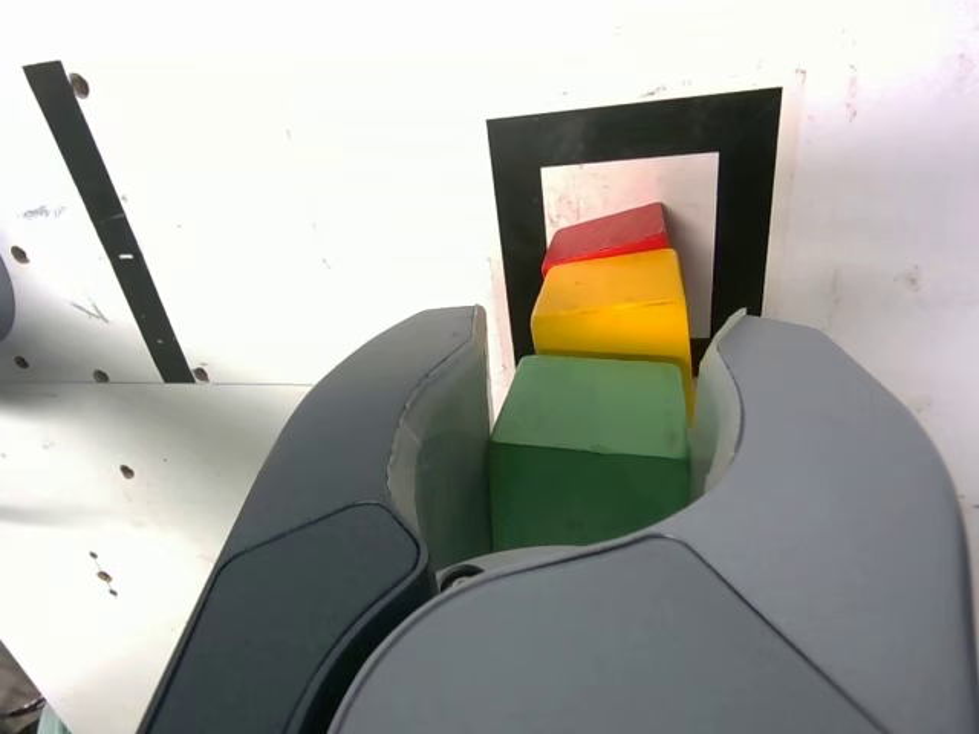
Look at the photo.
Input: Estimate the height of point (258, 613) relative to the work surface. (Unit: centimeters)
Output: Point (258, 613) is 18.9 cm above the work surface.
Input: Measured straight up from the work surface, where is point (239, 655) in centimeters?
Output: Point (239, 655) is 19.3 cm above the work surface.
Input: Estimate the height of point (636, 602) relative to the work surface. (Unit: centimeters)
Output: Measured up from the work surface, point (636, 602) is at 18.5 cm.
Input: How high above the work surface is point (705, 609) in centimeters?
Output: Measured up from the work surface, point (705, 609) is at 18.4 cm.
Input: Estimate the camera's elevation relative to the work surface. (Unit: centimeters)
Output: The camera is 22.5 cm above the work surface.
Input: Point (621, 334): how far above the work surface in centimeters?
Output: Relative to the work surface, the height of point (621, 334) is 8.2 cm.
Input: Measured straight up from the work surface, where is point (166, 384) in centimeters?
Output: Point (166, 384) is 0.0 cm above the work surface.
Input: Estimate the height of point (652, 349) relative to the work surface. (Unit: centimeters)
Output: Relative to the work surface, the height of point (652, 349) is 8.3 cm.
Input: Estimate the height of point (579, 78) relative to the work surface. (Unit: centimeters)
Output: Point (579, 78) is 0.0 cm above the work surface.
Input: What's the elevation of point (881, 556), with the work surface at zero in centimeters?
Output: Point (881, 556) is 17.5 cm above the work surface.
